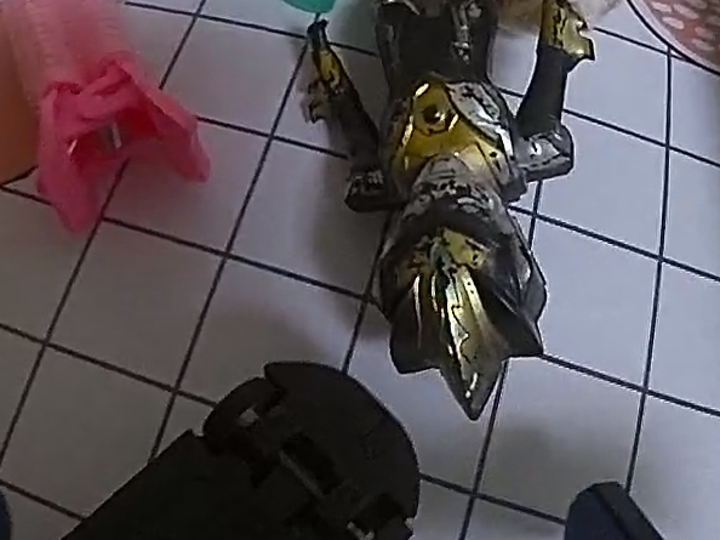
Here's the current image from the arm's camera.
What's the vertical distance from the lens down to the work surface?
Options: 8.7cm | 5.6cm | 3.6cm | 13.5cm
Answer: 13.5cm
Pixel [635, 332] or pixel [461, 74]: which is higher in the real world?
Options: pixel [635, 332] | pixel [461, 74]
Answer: pixel [461, 74]
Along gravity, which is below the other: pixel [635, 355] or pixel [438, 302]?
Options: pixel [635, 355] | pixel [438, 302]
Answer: pixel [635, 355]
